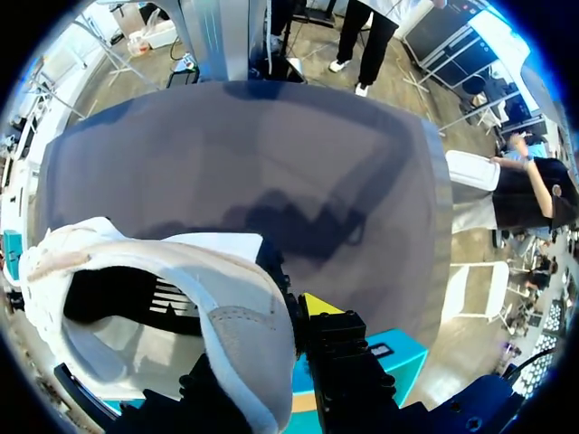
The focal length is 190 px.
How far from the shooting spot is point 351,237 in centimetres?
39.6

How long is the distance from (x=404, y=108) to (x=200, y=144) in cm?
188.1

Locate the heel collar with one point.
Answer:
(239, 317)

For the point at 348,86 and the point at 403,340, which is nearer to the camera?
the point at 403,340

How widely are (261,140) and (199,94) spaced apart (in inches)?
8.36

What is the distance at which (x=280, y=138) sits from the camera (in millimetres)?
379

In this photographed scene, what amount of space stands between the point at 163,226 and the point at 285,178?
275mm

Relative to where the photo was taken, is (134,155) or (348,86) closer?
(134,155)

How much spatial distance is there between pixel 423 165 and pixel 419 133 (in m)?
0.11

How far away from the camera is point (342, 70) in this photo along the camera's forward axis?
1244mm

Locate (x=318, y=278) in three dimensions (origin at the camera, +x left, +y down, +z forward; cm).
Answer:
(-6.5, 12.0, 38.3)

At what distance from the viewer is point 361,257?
39.9 cm

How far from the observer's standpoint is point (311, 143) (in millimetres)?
389

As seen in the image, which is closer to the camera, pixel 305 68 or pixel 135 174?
pixel 135 174

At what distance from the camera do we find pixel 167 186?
0.34 m

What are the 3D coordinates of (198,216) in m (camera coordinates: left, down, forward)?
(0.177, -0.010, 0.351)

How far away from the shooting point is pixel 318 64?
120.8 cm

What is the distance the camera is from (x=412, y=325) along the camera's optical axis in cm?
42.5
